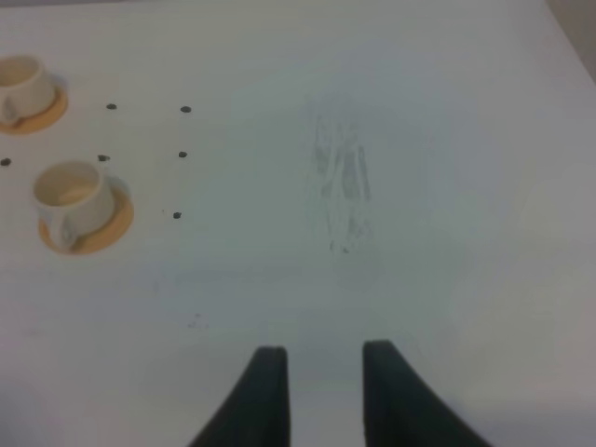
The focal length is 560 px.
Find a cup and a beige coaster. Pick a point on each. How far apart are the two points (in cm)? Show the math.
Cup: pixel (73, 197), depth ≈ 45.9 cm
Beige coaster: pixel (96, 241), depth ≈ 44.3 cm
Difference across the image ≈ 4.3 cm
Depth difference = 45.9 - 44.3 = 1.6 cm
Distance = √(difference across the image² + depth difference²) = √(4.3² + 1.6²) = 4.6 cm
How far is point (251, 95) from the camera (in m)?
0.561
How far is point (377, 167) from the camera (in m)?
0.493
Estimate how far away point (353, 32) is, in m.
0.626
